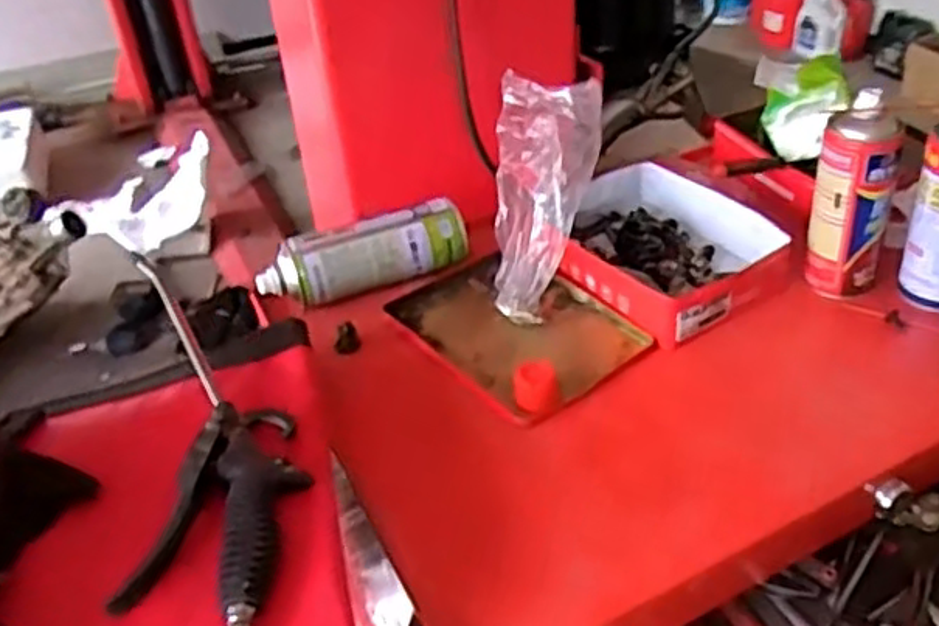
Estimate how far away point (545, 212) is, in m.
0.77
